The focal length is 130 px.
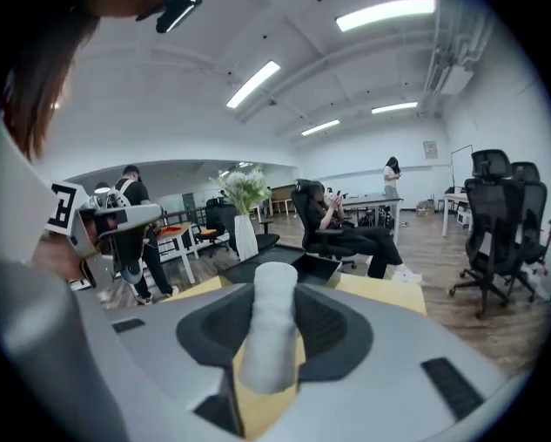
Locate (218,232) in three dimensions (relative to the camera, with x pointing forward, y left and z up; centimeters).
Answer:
(252.2, 114.3, -23.1)

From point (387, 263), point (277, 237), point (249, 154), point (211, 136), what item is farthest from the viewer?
point (249, 154)

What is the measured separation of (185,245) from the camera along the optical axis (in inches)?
104.35

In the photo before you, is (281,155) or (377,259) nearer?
(377,259)

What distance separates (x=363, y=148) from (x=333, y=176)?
56.16 inches

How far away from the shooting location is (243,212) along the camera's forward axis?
43.4 centimetres

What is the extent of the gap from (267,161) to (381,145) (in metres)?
3.78

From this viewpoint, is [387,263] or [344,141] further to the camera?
[344,141]

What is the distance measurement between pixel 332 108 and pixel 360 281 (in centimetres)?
441.3

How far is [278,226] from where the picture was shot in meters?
4.08

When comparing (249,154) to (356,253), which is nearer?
(356,253)

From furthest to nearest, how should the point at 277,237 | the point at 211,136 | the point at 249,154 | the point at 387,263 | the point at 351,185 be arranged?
the point at 351,185 → the point at 249,154 → the point at 211,136 → the point at 277,237 → the point at 387,263

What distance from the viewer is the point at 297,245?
7.978ft

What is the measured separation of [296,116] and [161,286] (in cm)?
499.0

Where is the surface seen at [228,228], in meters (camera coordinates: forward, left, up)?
(1.643, 0.609, -0.102)

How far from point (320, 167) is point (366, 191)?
6.234 feet

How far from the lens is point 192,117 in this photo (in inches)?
94.60

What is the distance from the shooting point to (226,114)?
9.699ft

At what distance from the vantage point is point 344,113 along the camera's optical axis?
299.5 centimetres

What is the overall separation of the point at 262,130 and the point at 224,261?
4.25 metres

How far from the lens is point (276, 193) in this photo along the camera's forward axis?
623.0 centimetres

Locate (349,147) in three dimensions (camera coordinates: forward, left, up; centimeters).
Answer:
(381.4, -254.4, 250.4)

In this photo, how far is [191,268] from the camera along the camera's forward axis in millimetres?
1997
